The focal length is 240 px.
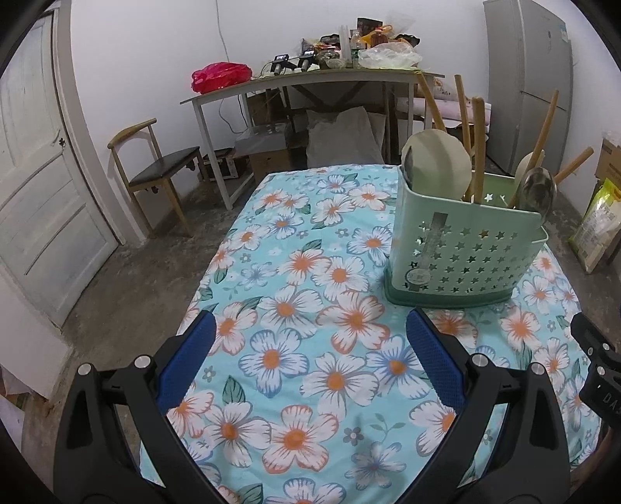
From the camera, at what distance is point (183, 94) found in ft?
4.485

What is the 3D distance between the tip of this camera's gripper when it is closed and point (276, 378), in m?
0.117

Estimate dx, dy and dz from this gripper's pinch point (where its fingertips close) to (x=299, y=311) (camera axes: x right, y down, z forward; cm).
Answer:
(-1.3, 3.3, 11.5)

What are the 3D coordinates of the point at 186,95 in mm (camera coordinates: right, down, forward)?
(-986, -1193, 1414)

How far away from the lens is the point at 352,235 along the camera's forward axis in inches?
12.88

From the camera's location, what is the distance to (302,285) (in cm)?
26.9

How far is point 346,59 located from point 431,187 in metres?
1.142

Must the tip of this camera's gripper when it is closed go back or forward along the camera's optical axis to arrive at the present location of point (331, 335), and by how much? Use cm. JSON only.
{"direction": "forward", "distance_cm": 9.9}

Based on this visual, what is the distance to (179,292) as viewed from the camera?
37.34 inches

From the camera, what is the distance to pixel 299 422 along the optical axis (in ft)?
0.553

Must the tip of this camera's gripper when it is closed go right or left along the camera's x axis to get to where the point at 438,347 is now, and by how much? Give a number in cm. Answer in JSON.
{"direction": "right", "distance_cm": 5.0}

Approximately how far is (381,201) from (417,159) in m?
0.205

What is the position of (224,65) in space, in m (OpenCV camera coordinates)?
(-0.426, -0.889, 0.862)

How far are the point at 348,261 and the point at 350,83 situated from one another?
5.898ft

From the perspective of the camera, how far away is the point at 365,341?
0.220m

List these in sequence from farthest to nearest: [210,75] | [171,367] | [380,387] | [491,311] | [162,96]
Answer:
[162,96]
[210,75]
[491,311]
[380,387]
[171,367]

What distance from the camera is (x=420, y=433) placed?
0.144 meters

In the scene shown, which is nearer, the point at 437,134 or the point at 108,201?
the point at 437,134

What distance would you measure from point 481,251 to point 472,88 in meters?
2.305

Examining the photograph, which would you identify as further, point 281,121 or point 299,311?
point 281,121

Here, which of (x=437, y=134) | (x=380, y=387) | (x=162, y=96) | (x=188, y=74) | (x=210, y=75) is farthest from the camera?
(x=188, y=74)

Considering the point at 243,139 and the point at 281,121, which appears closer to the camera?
the point at 243,139

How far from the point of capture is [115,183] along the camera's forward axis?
1.012 m

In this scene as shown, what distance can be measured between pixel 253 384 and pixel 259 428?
45 millimetres

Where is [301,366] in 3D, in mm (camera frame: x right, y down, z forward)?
(-10, 114, 207)

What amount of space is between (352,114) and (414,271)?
1.436 metres

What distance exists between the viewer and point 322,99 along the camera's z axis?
167.0 cm
